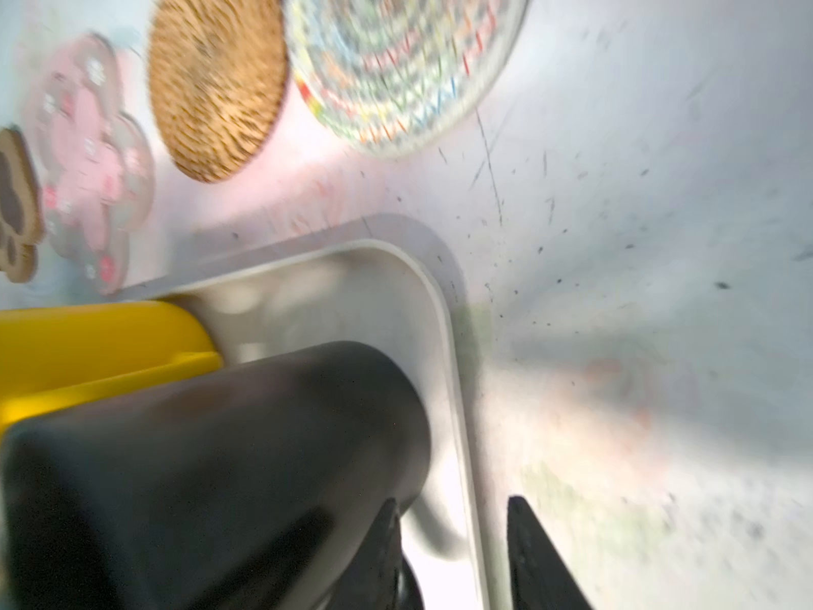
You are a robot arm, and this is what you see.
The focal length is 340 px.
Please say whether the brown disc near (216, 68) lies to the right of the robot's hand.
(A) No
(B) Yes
A

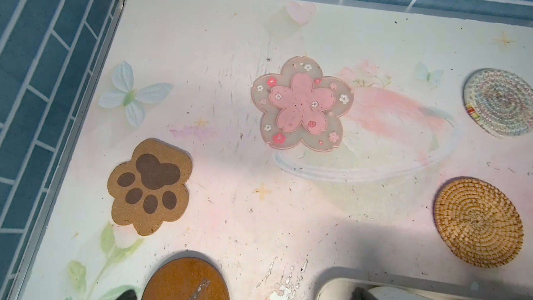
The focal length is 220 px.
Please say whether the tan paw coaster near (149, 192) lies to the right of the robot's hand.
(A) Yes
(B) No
B

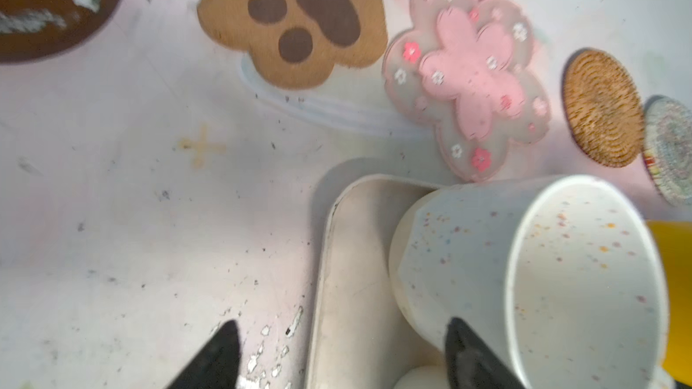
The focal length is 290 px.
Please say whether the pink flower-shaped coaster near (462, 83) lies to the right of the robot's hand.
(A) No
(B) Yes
B

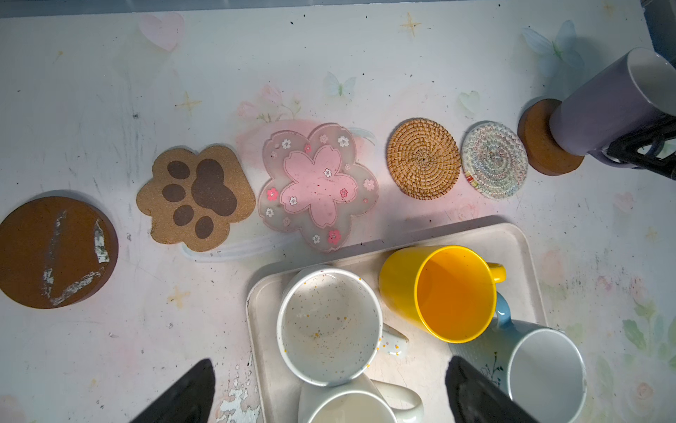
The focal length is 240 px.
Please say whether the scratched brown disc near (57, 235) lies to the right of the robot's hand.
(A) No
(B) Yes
A

